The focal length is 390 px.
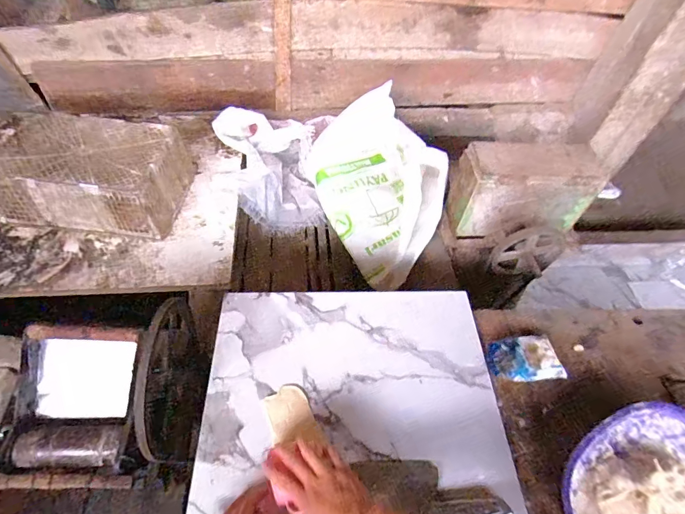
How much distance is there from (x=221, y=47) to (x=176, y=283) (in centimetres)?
88.2

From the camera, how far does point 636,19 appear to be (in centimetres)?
143.4

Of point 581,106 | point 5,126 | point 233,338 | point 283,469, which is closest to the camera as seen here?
point 283,469

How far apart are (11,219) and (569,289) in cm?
223.8

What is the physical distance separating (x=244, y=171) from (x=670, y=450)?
1.265 metres

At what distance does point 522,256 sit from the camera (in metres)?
1.119

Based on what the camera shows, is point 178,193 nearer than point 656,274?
Yes

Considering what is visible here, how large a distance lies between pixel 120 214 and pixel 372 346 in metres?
0.805

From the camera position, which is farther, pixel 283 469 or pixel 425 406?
pixel 425 406

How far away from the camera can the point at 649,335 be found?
0.828 m

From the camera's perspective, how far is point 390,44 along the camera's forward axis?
4.951ft

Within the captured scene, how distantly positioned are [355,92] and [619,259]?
1691mm

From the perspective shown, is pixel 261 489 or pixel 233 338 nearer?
pixel 261 489

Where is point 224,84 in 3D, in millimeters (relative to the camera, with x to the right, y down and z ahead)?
(-447, -651, 1489)

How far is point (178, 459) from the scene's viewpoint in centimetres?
79.4

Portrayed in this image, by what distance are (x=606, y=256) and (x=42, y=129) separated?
231.9cm

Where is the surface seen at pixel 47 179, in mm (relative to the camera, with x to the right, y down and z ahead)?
(-767, -202, 1025)

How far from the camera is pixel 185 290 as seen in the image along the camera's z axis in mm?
1052

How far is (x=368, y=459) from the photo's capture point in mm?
619

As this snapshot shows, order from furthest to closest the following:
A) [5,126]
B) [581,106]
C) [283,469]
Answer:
[581,106] → [5,126] → [283,469]

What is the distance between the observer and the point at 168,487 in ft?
2.481

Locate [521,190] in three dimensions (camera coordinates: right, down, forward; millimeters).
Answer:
(470, -175, 1038)

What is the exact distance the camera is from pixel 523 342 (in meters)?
0.755
